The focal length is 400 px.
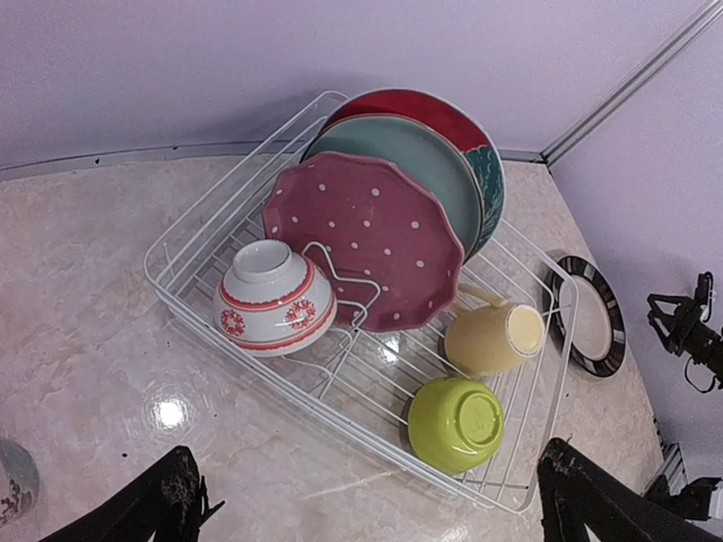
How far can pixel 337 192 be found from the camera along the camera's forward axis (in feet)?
1.126

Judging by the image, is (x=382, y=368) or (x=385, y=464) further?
(x=382, y=368)

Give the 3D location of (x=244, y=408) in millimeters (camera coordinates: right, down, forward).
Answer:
(-114, 132, 361)

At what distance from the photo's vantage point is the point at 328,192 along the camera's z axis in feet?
1.139

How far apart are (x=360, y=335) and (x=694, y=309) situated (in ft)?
1.832

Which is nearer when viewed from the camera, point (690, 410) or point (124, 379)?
point (124, 379)

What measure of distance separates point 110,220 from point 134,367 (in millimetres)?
165

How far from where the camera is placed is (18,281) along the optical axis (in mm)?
305

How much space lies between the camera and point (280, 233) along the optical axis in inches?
15.42

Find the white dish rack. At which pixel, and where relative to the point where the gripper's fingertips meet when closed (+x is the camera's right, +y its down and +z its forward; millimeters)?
(203, 215), offset (-181, -115, 333)

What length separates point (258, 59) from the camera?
38.5 centimetres

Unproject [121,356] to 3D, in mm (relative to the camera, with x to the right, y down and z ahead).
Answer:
(-230, 81, 329)

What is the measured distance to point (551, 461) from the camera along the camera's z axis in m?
0.087

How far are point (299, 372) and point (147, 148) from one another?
336 millimetres

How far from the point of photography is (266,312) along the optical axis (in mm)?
298

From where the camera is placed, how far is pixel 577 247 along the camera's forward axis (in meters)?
0.721

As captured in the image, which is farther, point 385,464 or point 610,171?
point 610,171

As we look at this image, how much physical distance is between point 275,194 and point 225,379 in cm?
18.4
